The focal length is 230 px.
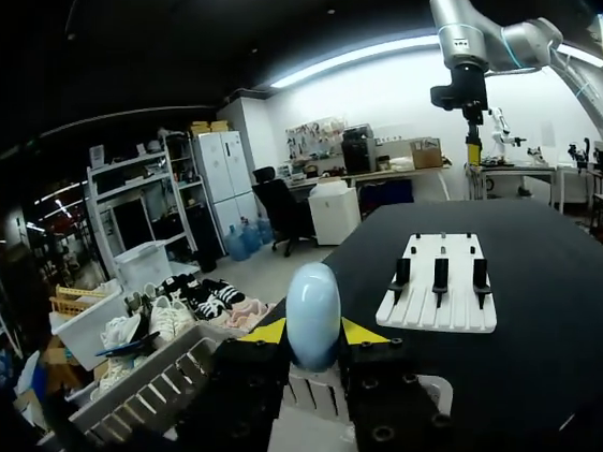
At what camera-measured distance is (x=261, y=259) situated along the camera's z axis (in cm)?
285.3

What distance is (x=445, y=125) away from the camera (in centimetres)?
238.8

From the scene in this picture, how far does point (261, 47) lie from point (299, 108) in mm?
1344

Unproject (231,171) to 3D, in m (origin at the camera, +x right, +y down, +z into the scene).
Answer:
(-1.106, -0.859, 3.369)

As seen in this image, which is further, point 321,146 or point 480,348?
point 321,146

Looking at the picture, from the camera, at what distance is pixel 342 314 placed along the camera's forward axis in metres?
0.30

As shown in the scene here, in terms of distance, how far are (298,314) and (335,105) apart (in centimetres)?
370.5

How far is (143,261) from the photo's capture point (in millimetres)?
1002

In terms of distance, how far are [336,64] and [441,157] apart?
197.8 cm

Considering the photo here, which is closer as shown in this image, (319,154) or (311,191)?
(311,191)

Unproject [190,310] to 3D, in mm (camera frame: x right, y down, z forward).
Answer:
(-432, 318, 752)

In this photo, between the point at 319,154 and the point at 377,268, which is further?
the point at 319,154

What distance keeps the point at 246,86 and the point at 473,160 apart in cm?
408.3

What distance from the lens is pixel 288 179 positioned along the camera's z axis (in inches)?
144.56

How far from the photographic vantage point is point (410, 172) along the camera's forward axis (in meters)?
2.29

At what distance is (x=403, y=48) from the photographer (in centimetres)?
225.7

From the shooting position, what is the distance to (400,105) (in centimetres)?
265.7

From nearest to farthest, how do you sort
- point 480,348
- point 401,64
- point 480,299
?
point 480,348 < point 480,299 < point 401,64

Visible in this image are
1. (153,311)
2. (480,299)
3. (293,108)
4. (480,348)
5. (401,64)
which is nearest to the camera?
(480,348)

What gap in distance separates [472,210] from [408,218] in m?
0.22

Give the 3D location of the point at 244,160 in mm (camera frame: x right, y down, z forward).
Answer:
(-967, -1095, 3606)

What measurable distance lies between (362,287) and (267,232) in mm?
3083

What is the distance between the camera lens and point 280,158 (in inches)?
160.16
